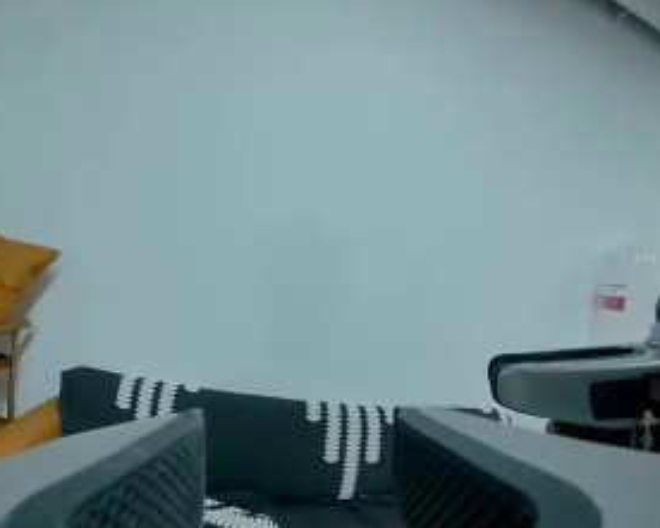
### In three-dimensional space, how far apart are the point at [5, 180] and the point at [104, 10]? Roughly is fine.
71 cm or so.

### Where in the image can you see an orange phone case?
I can't tell, because I don't see any orange phone case.

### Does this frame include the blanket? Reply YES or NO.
YES.

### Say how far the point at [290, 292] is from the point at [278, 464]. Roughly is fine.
~53 cm

